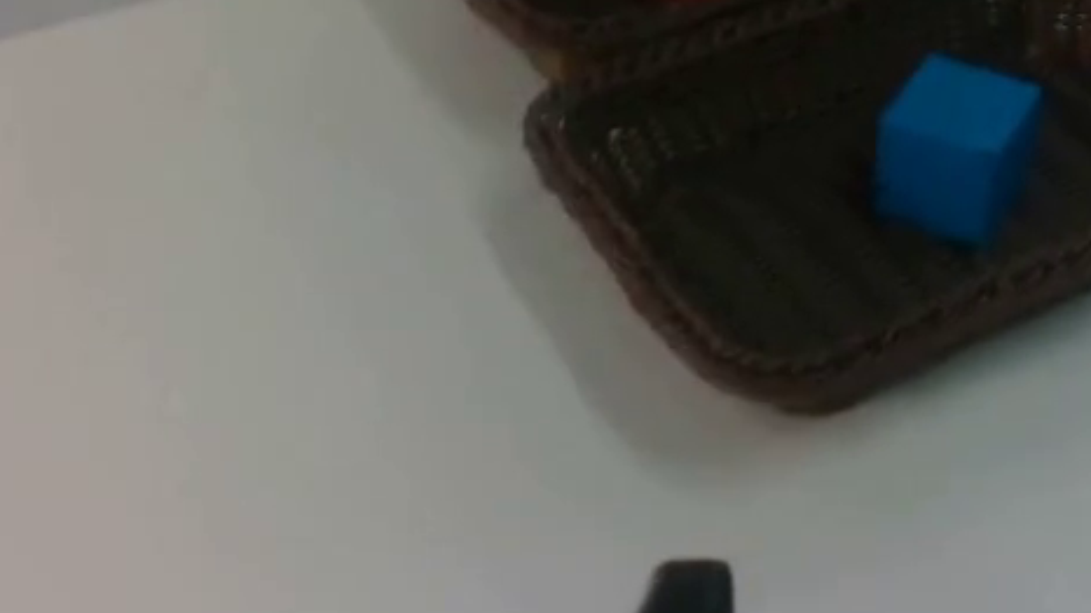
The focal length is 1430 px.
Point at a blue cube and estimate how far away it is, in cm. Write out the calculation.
Location: (956, 136)
Opposite edges: (927, 230), (978, 67)
Size in the image = √((978 − 927)² + (230 − 67)²) = 171 px
Real size ≈ 6.9 cm
Distance = focal length × real size ÷ size in the image = 1430 × 6.9 ÷ 171 = 57.7 cm
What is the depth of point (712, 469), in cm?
52.1
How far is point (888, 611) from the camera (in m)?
0.478
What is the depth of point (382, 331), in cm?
57.3
